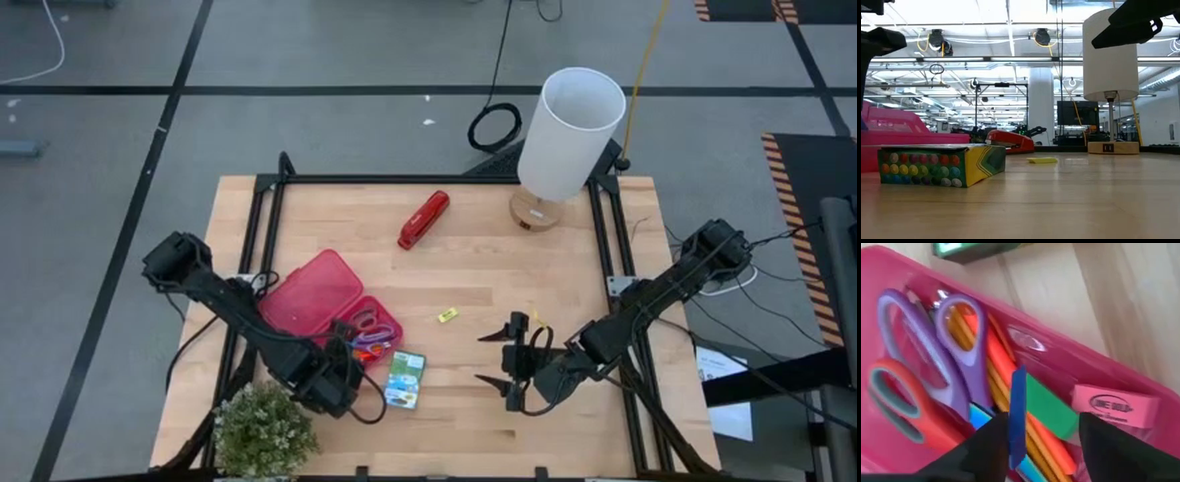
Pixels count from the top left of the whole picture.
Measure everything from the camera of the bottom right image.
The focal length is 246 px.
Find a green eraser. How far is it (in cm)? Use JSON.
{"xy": [1052, 408], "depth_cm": 15.2}
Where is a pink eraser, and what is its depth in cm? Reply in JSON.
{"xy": [1112, 403], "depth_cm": 14.9}
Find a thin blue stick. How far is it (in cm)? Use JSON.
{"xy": [1018, 413], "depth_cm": 10.3}
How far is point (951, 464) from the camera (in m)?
0.062
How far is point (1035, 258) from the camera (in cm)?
15.4
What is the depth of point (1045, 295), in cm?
15.7
